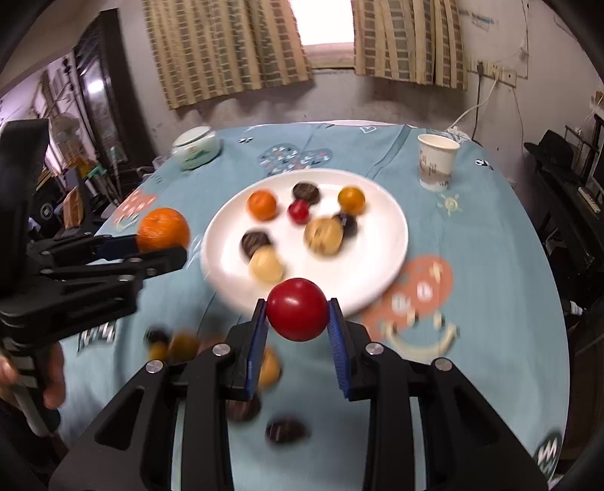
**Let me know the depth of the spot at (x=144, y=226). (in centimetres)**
Its depth is about 14.8 centimetres.

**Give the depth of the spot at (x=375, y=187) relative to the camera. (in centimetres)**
30.7 centimetres from the camera.

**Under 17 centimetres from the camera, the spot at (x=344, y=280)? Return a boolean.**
False

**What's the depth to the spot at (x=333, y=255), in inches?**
The camera is 10.8 inches from the spot at (x=333, y=255).

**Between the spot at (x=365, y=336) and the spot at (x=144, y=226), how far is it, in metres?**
That's roughly 0.166 metres.

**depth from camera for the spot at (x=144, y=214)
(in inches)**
The camera is 17.0 inches from the spot at (x=144, y=214).

